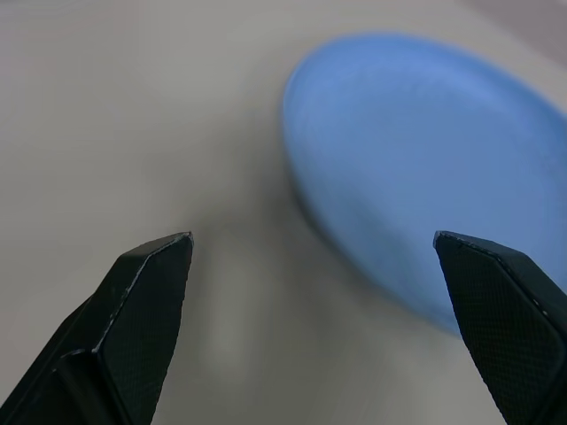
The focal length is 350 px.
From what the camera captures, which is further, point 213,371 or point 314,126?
point 314,126

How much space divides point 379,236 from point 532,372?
0.09m

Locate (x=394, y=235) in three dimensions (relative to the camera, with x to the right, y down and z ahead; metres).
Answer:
(0.047, 0.009, 0.148)

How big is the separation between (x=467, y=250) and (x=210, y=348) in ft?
0.26

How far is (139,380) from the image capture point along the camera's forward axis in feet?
0.22

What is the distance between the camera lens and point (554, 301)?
0.209 ft

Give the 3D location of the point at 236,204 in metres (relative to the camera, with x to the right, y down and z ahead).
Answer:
(-0.019, -0.004, 0.140)

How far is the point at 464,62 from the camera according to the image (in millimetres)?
237

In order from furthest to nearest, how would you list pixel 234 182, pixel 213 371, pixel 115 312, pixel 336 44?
pixel 336 44, pixel 234 182, pixel 213 371, pixel 115 312

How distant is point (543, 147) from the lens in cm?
22.7

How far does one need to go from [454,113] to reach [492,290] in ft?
0.62

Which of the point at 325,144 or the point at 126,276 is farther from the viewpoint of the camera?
the point at 325,144

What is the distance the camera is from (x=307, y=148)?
16.5 centimetres

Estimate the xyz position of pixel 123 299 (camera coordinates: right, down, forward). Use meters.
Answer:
(-0.030, 0.016, 0.065)

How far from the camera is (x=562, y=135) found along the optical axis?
0.747 ft

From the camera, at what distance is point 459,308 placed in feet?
0.28

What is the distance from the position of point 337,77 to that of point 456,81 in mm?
99

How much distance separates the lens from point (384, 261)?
5.37 inches

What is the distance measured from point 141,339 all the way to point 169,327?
1.2 centimetres

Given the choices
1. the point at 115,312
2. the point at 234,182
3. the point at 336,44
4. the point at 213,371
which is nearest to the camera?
the point at 115,312

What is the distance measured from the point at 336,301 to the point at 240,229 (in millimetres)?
45

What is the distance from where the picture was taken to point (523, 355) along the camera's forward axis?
0.214 ft

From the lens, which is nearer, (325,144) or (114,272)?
(114,272)
